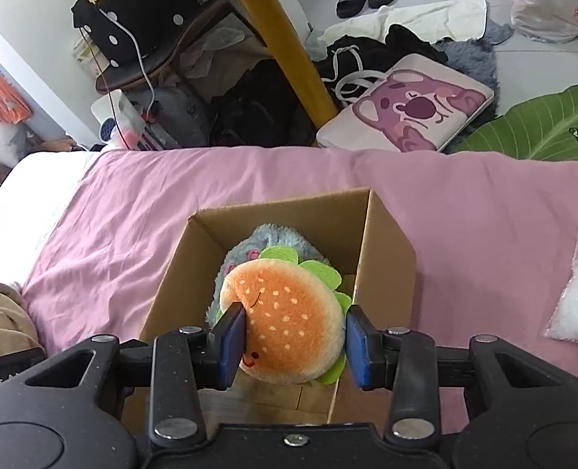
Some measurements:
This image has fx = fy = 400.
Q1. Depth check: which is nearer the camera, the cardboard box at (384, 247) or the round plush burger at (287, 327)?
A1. The round plush burger.

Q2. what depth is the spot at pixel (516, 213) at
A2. 25.8 cm.

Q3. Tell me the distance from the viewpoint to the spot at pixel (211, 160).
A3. 46.9 cm.

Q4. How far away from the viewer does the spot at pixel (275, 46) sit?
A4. 82.5 cm.

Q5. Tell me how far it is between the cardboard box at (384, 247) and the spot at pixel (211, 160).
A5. 30.1 cm.

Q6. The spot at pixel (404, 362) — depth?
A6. 8.2 cm.

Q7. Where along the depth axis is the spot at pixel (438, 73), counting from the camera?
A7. 90.8 cm.

